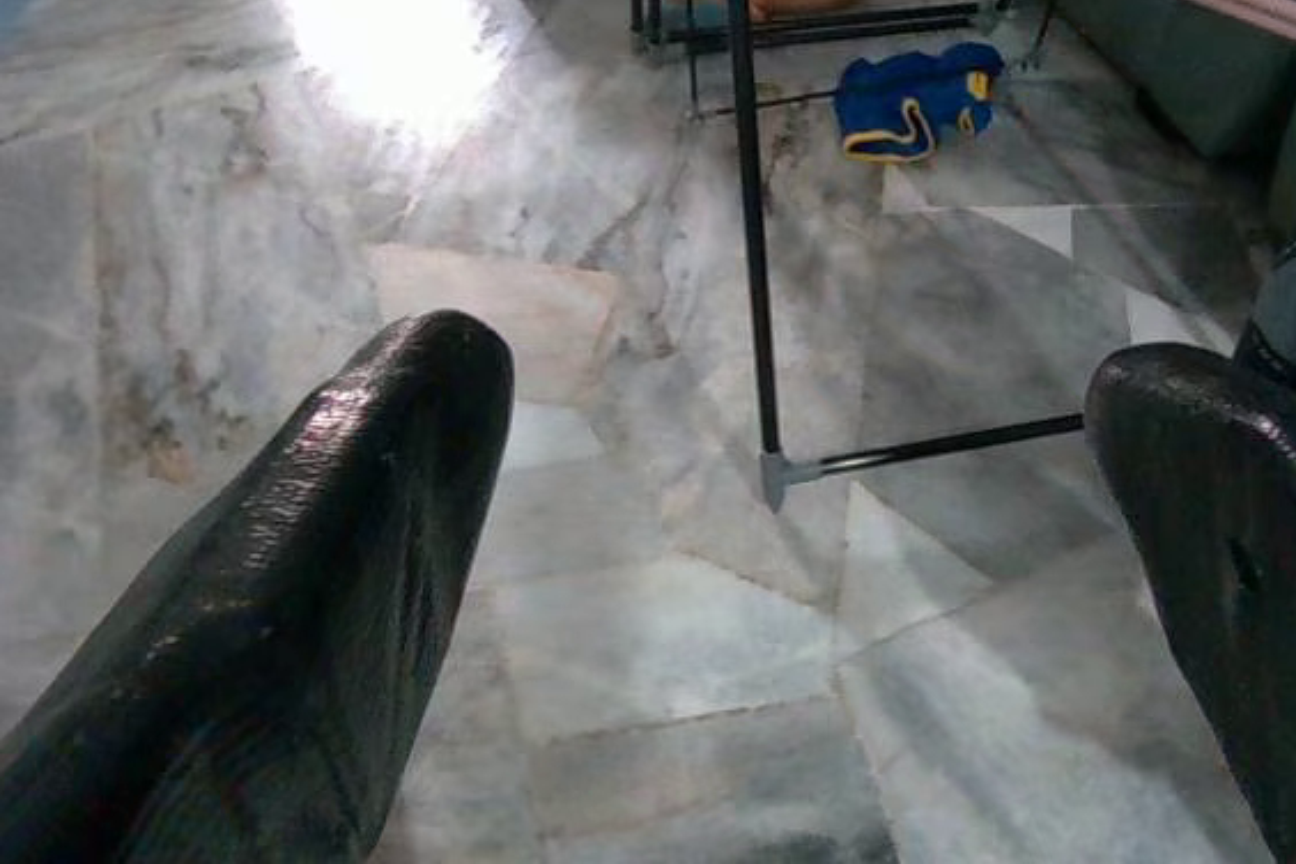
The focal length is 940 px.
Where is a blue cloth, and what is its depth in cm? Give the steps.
Location: (897, 104)
Opposite edges: (836, 118), (988, 95)
Size in the image = sqrt((988 - 836)**2 + (118 - 95)**2) = 154 px
Real size ~ 21.4 cm
Depth = focal length * real size / size in the image = 940 * 21.4 / 154 = 130.6 cm
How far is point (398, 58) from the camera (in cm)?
140.2
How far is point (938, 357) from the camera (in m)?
1.032
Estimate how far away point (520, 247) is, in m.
1.141
